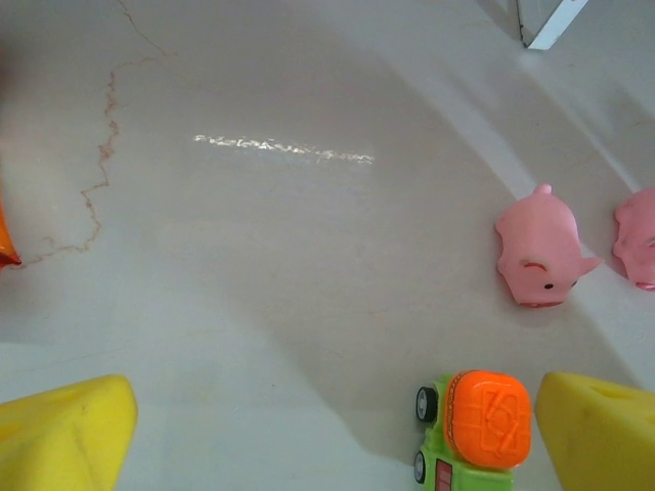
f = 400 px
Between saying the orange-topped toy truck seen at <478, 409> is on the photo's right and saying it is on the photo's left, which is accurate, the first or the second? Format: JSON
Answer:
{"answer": "the first"}
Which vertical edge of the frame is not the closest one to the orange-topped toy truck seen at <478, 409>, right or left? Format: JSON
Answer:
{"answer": "left"}
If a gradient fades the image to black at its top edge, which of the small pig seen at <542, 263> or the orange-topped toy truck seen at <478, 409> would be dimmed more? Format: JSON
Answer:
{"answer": "the small pig"}
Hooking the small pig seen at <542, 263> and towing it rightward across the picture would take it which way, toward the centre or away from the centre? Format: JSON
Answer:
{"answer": "away from the centre"}
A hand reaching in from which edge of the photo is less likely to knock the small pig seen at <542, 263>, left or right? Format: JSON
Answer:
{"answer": "left"}
